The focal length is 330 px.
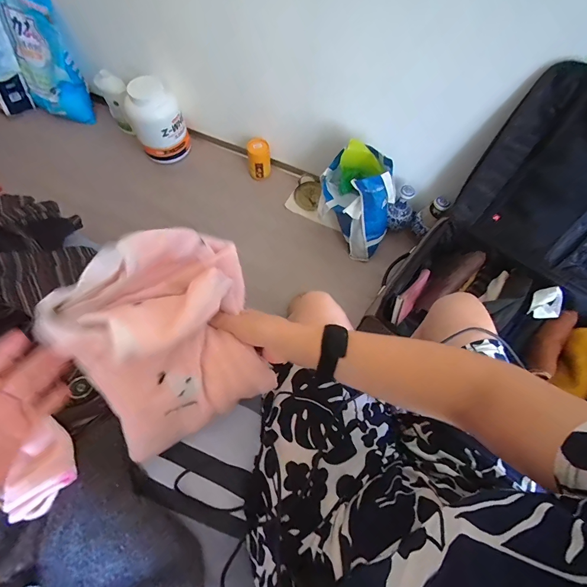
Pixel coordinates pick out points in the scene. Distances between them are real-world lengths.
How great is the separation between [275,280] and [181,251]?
0.831 meters

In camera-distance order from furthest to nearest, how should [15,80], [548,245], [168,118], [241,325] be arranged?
[15,80] > [168,118] > [548,245] > [241,325]

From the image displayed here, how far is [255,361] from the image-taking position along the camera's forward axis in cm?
42.5

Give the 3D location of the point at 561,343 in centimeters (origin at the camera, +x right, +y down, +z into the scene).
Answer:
(73.3, 13.7, 90.1)

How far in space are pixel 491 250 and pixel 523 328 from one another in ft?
0.789

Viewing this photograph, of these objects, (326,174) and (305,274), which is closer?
(326,174)

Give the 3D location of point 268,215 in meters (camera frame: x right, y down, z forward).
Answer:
(-0.095, -0.295, 1.240)

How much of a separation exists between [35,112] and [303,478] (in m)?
1.810

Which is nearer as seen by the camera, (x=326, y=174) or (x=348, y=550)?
(x=348, y=550)

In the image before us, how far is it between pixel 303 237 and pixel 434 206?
18.08 inches

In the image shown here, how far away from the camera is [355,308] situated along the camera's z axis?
3.923 feet

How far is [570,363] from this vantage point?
2.898 ft

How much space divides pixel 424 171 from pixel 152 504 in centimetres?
145.5

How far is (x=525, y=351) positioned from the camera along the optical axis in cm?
91.0

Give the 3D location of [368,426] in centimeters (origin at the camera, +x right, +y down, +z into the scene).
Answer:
(10.6, 18.6, 46.0)

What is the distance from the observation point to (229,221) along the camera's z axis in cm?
127.0

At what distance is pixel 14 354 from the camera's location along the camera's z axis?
34.4 cm

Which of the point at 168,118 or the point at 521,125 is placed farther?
the point at 168,118

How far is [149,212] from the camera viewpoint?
4.164 ft

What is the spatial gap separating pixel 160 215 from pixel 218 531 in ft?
3.632

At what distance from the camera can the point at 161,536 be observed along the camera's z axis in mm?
409

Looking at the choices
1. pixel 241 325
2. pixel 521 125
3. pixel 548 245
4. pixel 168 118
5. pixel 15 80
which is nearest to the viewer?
pixel 241 325

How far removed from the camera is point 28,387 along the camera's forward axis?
346 mm
